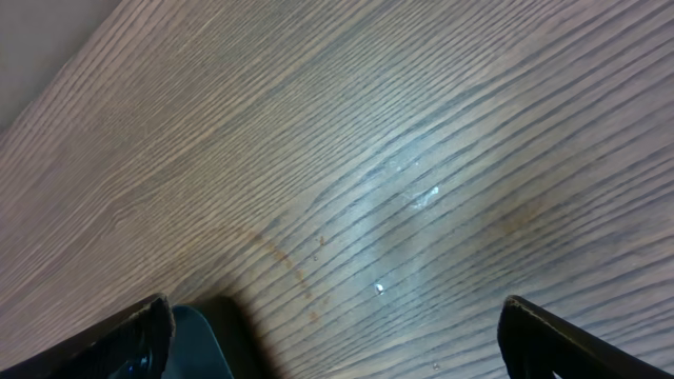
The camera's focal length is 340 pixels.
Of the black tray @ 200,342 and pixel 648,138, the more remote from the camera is the black tray @ 200,342.
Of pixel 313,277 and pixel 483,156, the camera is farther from pixel 313,277.
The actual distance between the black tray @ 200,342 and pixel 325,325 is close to 116 mm.
